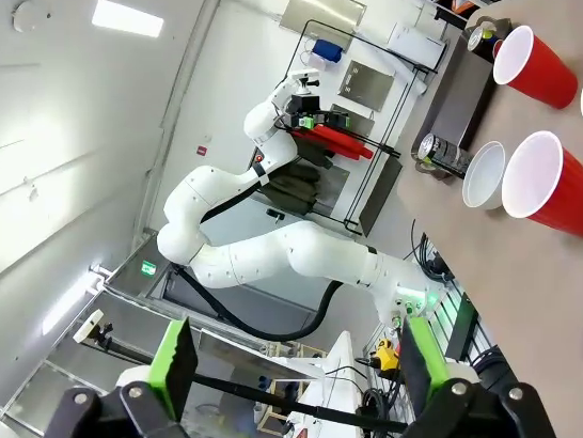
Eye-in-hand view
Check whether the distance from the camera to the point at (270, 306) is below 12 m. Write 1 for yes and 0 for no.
1

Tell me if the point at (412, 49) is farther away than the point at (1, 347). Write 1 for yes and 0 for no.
1

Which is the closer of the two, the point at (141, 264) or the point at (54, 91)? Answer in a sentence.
It looks like the point at (54, 91) is nearer.

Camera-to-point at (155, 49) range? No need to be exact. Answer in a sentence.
It's 3.1 m away.

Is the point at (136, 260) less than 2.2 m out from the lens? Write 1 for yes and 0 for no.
0

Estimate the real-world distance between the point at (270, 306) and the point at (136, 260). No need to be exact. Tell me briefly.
Approximately 1.8 m.

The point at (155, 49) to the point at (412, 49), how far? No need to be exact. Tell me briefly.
Just about 2.8 m.

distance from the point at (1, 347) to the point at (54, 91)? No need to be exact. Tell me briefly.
Close to 1.8 m.

